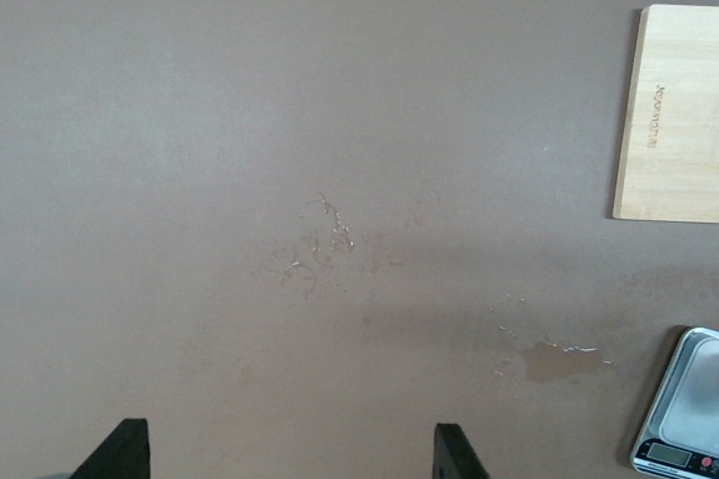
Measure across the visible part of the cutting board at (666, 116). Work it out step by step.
Real size ≈ 24.2 cm
Opposite edges: (666, 5), (666, 219)
Size in pixels = 219 - 5 = 214 px
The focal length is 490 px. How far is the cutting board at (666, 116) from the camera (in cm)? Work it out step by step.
Depth = focal length × real size / size in pixels = 490 × 24.2 / 214 = 55.4 cm
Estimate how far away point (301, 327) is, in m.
0.609
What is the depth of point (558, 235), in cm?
59.3
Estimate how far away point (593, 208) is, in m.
0.587
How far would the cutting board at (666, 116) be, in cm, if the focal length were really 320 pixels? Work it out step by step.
Depth = focal length × real size / size in pixels = 320 × 24.2 / 214 = 36.2 cm
